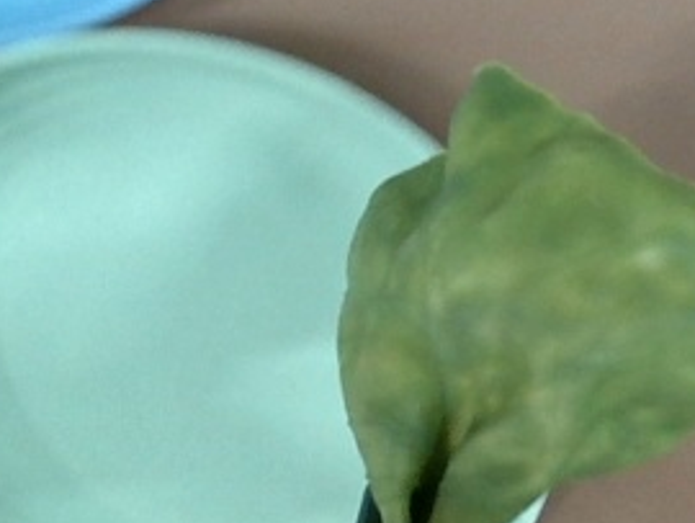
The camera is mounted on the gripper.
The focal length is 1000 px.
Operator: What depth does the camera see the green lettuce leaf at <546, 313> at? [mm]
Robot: 142
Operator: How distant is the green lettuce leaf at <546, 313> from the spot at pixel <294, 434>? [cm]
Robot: 16.3
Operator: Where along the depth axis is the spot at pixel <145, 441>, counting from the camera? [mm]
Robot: 301
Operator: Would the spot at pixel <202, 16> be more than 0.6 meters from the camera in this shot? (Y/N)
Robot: N.
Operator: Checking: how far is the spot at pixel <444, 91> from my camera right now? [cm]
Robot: 24.8
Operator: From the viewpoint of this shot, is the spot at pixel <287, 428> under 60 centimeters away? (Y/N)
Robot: Y.
